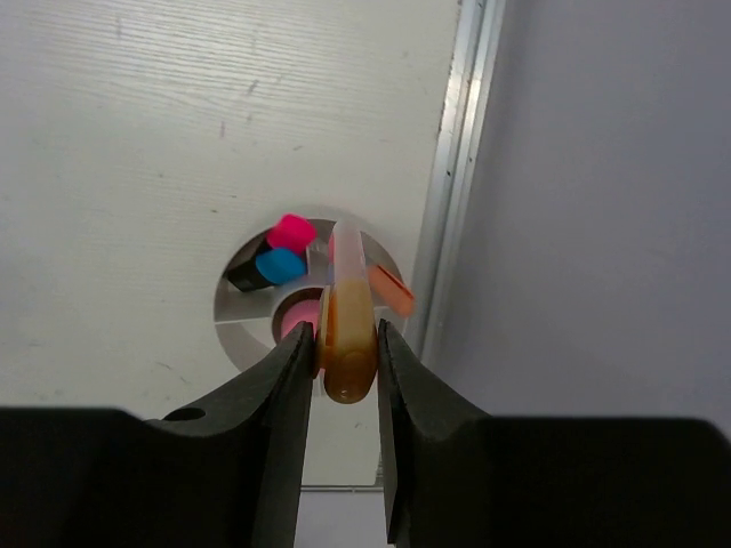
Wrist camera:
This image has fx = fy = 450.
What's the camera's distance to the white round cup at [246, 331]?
39 centimeters
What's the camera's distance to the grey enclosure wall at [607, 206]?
28 centimeters
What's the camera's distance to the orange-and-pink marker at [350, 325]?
13 centimeters
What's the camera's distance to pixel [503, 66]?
40 centimeters
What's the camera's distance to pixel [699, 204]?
22 centimeters
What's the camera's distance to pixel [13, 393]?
42 centimeters
